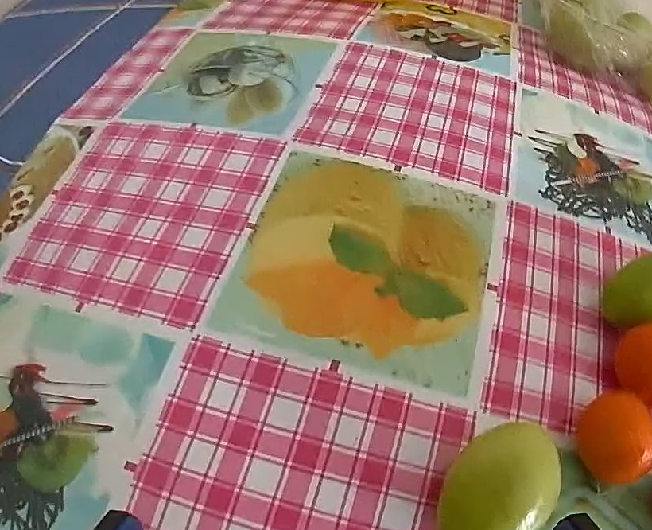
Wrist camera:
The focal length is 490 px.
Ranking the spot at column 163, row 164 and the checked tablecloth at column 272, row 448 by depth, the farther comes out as the spot at column 163, row 164.
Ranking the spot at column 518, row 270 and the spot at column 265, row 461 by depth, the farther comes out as the spot at column 518, row 270.
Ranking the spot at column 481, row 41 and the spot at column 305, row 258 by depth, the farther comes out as the spot at column 481, row 41.
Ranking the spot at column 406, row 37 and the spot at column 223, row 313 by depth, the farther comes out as the spot at column 406, row 37.
